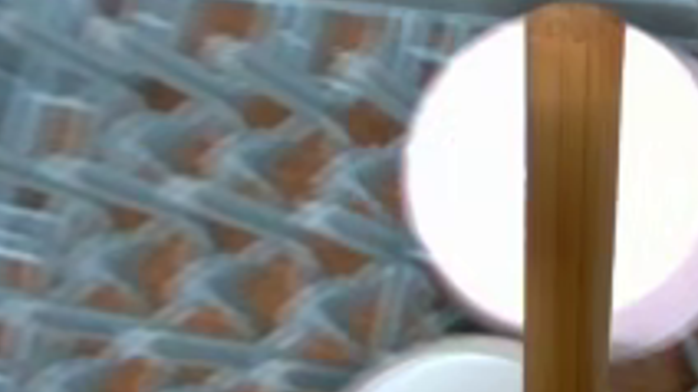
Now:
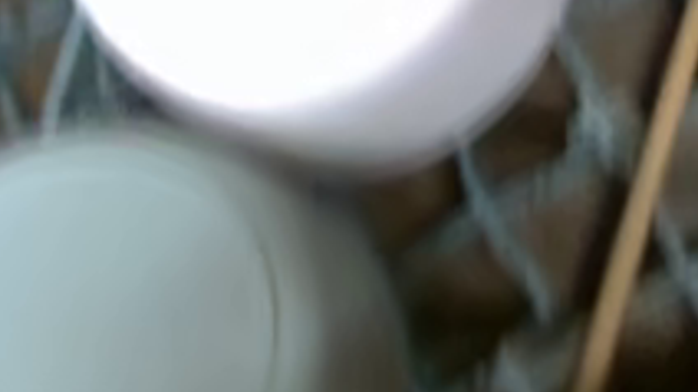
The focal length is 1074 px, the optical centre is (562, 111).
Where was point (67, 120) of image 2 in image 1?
[399, 346]
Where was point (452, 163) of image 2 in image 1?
[682, 355]
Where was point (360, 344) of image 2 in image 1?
out of view
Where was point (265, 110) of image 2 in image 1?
hidden
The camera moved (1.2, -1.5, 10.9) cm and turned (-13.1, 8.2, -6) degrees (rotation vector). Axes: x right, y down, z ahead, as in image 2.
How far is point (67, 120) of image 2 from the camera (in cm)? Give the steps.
In image 1: (399, 346)
Lens distortion: small
Without the rotation = (399, 346) rotated by (13.1, -8.2, 6) degrees = (231, 74)
Disparity in x = 231 − 67 = 164 px
Pixels from centre = 231 − 562 = -331 px
Depth = (focal length × move right − pixels from centre × move ahead) ÷ disparity = (1074 × 1.2 − (-331) × 10.9) ÷ 164 = (1288.8 − (-3607.9)) ÷ 164 = 4896.7 ÷ 164 = 29.9 cm
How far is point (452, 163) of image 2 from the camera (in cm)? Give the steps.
In image 1: (682, 355)
Lens distortion: small
Without the rotation = (682, 355) rotated by (13.1, -8.2, 6) degrees = (514, 108)
Disparity in x = 514 − 452 = 62 px
Pixels from centre = 514 − 562 = -48 px
Depth = (focal length × move right − pixels from centre × move ahead) ÷ disparity = (1074 × 1.2 − (-48) × 10.9) ÷ 62 = (1288.8 − (-523.2)) ÷ 62 = 1812 ÷ 62 = 29.2 cm
